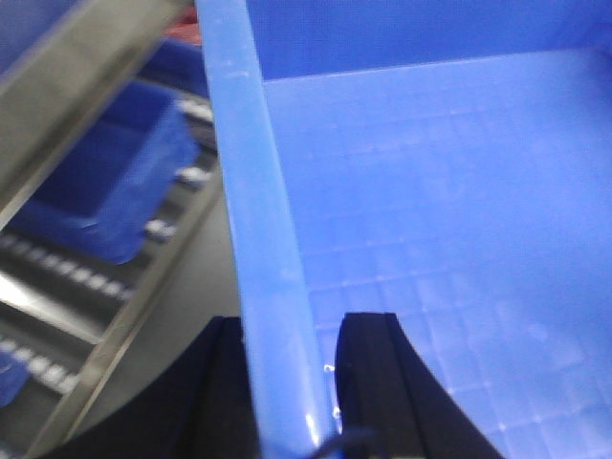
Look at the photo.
Question: So how far away from us is point (326, 132) in this picture?
Answer: 32.6 centimetres

Question: what depth is point (449, 256) at
Answer: 28.4 centimetres

Question: What is the distance between the camera and point (573, 126)?
Answer: 34.7 centimetres

Question: Distance from camera: which is greater, point (374, 351) or point (579, 357)?
Answer: Point (579, 357)

